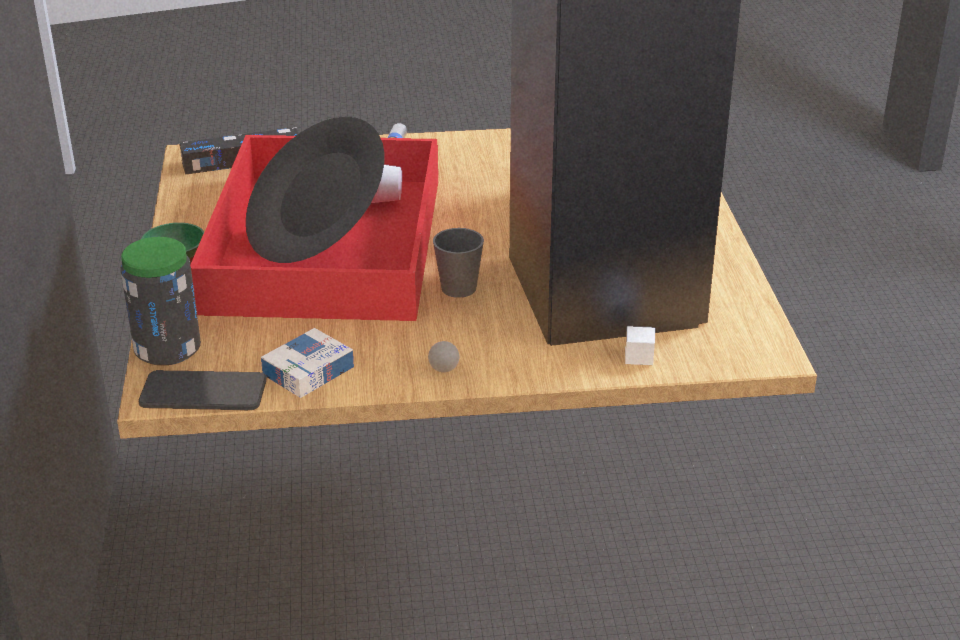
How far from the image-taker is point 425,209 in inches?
79.02

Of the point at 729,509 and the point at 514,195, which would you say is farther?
the point at 729,509

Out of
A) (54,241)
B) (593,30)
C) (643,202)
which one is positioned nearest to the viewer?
(593,30)

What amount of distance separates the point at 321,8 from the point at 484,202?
8.745 ft

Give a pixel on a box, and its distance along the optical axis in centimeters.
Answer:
(307, 362), 177.3 centimeters

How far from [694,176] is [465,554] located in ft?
3.197

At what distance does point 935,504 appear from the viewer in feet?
8.480

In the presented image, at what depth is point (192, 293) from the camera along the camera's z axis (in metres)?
1.797

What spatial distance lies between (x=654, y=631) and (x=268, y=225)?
92.5 centimetres

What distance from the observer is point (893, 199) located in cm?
355.3

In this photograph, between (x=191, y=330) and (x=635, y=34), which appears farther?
(x=191, y=330)

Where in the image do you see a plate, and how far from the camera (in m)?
[315,189], 2.010 m

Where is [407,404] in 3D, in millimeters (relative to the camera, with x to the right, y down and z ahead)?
(-90, 105, 1756)

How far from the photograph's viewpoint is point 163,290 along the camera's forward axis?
5.749ft

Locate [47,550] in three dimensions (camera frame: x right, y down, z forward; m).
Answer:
(-0.632, 0.337, 2.069)

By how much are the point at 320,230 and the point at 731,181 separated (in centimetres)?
189.9

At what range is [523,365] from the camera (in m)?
1.817

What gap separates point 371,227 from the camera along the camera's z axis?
2110 millimetres

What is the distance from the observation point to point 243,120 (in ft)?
12.940
